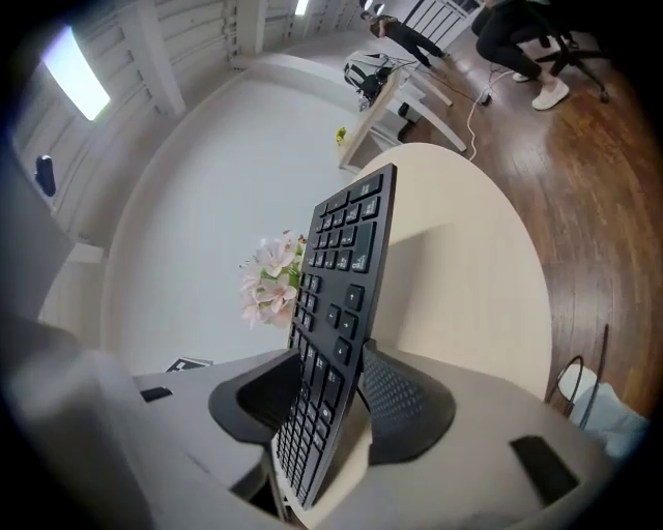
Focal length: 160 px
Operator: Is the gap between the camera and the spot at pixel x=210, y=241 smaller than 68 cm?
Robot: No
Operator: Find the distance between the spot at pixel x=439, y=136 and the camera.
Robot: Estimated at 116.3 cm.
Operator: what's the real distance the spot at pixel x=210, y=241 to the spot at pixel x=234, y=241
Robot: About 20.3 cm apart.
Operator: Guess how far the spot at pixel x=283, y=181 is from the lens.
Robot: About 131.9 cm.
